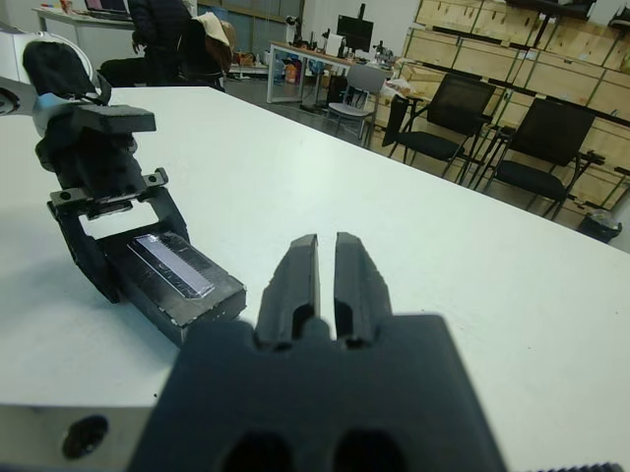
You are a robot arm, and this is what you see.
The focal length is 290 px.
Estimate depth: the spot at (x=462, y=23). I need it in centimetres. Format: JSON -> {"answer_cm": 253.7}
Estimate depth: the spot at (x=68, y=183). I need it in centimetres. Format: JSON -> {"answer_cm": 21.4}
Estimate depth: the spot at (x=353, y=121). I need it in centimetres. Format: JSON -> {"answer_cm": 313.6}
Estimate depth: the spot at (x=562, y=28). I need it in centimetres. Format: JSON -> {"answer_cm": 213.3}
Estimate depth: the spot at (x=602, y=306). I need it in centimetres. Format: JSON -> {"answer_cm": 35.5}
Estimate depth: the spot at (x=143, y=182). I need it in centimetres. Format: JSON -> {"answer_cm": 23.1}
